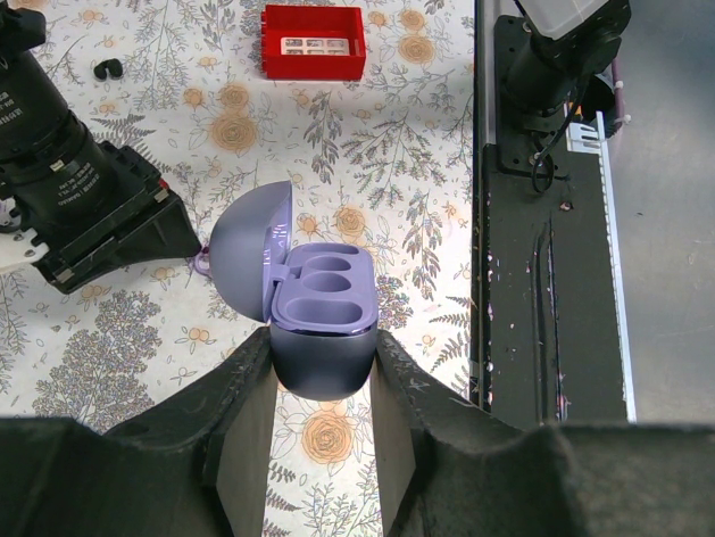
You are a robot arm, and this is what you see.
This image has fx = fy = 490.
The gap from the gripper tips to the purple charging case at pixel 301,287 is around 2.8 cm.
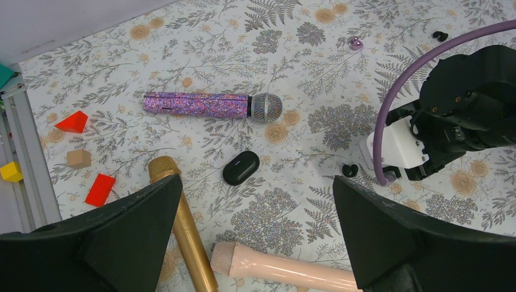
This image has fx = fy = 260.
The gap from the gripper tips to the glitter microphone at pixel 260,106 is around 29.4 cm.
